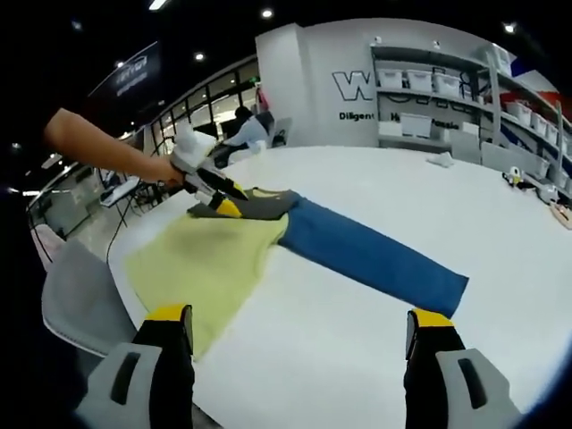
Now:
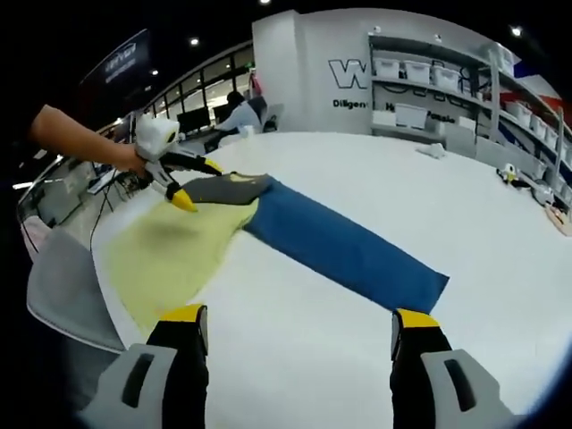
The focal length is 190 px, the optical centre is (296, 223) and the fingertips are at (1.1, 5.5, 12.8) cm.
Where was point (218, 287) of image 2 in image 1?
[258, 300]
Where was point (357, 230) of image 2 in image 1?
[383, 240]
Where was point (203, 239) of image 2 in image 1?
[237, 252]
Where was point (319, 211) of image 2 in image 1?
[347, 224]
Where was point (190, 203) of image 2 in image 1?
[238, 212]
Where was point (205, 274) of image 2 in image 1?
[244, 288]
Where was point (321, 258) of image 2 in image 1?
[356, 268]
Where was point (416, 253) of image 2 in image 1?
[436, 257]
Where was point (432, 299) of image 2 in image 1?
[455, 300]
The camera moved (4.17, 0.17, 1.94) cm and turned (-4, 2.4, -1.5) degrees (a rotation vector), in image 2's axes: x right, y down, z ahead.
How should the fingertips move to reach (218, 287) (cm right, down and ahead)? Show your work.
In image 1: (258, 300)
Lens distortion: too large to triangulate
Depth ≈ 21.7 cm
Right of the camera ≈ -9.9 cm
Down from the camera ≈ 8.1 cm
From the fingertips = (right, down, depth) - fingertips = (-9.9, 8.1, 21.7) - (1.1, 5.5, 12.8) = (-11.0, 2.6, 8.9) cm
Between the fingers? no
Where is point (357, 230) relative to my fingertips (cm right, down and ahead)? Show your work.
In image 1: (383, 240)
Lens distortion: too large to triangulate
Depth ≈ 28.5 cm
Right of the camera ≈ 9.4 cm
Down from the camera ≈ 1.0 cm
From the fingertips = (right, down, depth) - fingertips = (9.4, 1.0, 28.5) - (1.1, 5.5, 12.8) = (8.3, -4.5, 15.7) cm
Between the fingers? no
